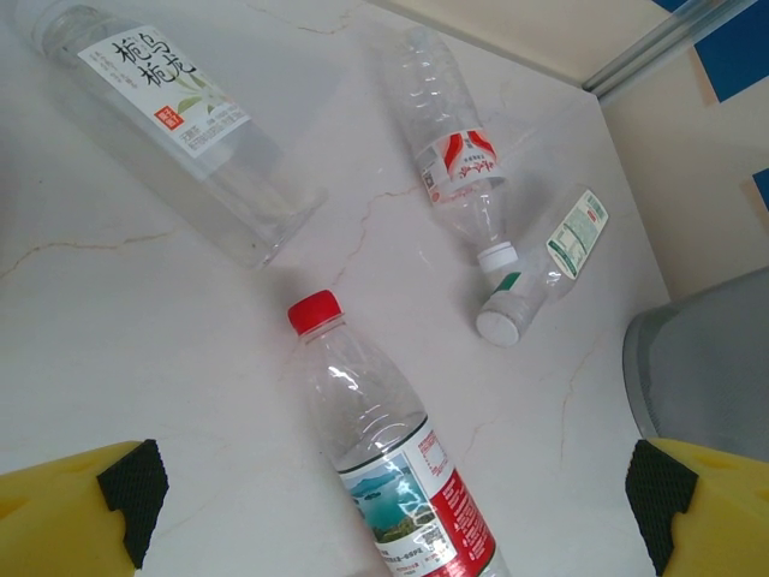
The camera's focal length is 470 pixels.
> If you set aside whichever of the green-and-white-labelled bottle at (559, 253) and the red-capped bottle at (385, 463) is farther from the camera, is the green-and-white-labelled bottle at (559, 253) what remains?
no
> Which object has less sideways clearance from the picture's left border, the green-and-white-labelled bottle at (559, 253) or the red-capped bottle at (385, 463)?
the red-capped bottle
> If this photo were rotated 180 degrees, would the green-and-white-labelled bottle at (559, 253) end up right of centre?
no
